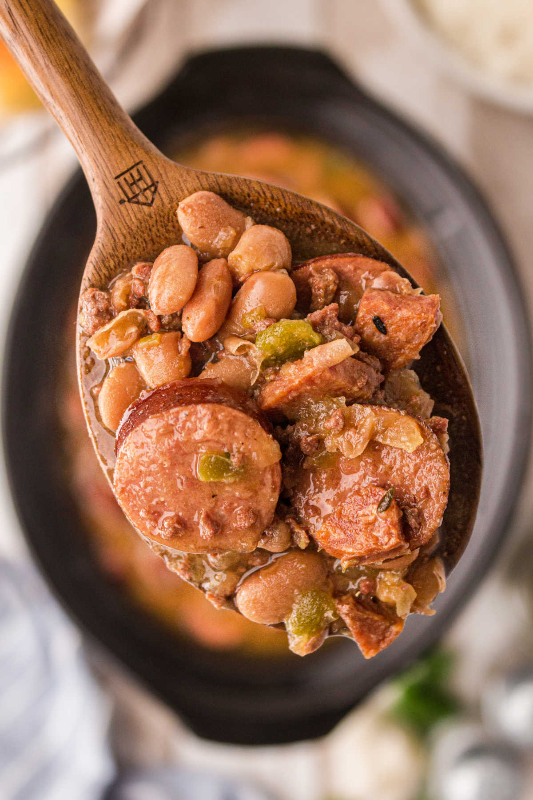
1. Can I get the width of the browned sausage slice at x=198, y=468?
Edge to edge, the browned sausage slice at x=198, y=468 spans 3.2 cm.
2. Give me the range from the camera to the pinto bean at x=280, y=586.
Relative to the camera, the pinto bean at x=280, y=586 sits at a depth of 18.4 cm.
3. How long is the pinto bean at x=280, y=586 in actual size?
Lengthwise, the pinto bean at x=280, y=586 comes in at around 1.8 cm.
